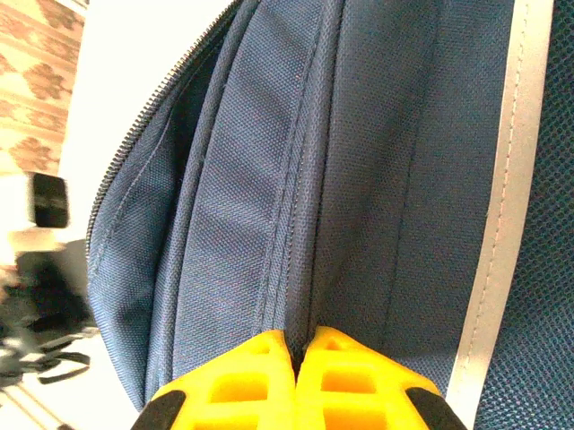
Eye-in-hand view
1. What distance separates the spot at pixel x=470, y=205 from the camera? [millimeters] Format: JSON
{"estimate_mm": 97}
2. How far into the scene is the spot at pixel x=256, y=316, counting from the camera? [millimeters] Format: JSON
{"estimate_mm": 105}
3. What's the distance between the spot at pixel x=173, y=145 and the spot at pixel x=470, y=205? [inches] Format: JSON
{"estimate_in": 4}
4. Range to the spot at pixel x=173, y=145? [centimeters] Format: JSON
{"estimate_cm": 12}
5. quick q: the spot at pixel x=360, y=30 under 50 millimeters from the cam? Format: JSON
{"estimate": false}
